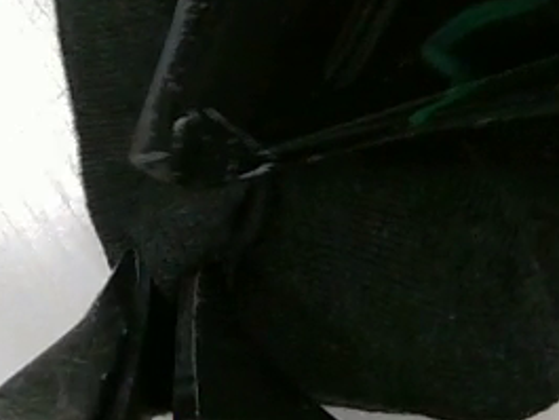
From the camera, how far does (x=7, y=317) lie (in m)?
0.156

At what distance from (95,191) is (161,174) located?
0.021 metres

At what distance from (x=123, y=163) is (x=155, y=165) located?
1.6 cm

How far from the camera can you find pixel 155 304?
0.119 meters

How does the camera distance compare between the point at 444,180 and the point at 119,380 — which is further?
the point at 444,180

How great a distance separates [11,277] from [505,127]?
9.4cm

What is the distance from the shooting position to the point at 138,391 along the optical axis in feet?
0.305

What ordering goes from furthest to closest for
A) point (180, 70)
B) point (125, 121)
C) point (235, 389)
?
point (125, 121) > point (180, 70) > point (235, 389)

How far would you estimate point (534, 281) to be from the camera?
0.149m

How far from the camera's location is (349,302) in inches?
5.89

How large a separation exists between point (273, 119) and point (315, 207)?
0.030 metres

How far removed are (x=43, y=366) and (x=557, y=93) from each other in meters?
0.069

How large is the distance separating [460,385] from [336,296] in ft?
0.088

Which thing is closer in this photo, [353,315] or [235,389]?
[235,389]

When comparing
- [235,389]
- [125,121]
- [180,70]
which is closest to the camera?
[235,389]

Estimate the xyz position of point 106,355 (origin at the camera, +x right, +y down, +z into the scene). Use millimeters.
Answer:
(-20, 17, 96)

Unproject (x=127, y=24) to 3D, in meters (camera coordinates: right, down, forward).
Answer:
(-0.026, -0.031, 0.137)

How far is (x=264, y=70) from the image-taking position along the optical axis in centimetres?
11.2

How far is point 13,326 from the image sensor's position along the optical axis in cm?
15.6

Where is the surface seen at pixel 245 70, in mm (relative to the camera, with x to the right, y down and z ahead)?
(-5, -19, 113)

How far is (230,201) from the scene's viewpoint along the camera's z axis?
13.9 cm

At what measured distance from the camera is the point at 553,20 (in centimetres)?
10.0

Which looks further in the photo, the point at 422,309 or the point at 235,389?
the point at 422,309
